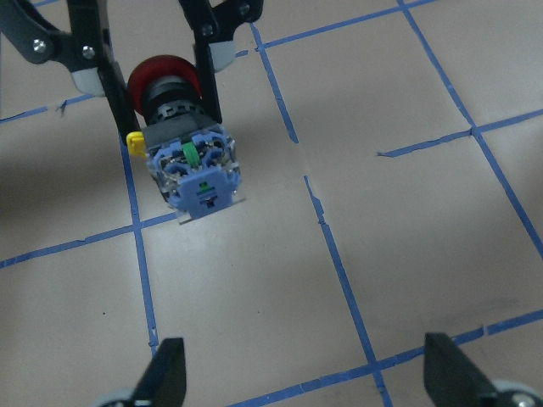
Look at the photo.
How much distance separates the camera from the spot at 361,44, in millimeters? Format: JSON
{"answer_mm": 611}
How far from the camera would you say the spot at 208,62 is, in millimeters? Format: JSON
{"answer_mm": 201}
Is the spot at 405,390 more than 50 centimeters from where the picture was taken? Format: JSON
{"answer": false}
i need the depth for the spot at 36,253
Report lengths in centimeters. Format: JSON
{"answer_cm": 52.7}
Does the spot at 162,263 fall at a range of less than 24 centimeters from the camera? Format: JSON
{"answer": false}
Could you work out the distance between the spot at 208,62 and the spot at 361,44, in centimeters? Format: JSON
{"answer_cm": 47.7}
